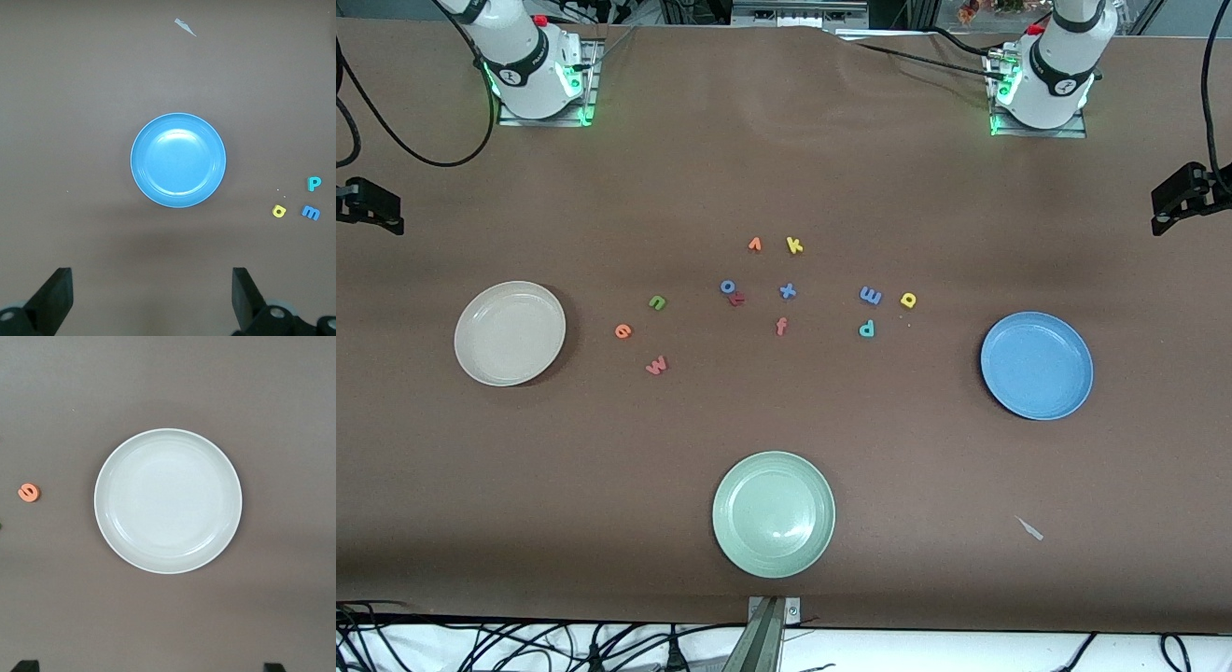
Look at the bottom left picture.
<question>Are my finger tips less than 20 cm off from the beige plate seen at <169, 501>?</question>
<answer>No</answer>
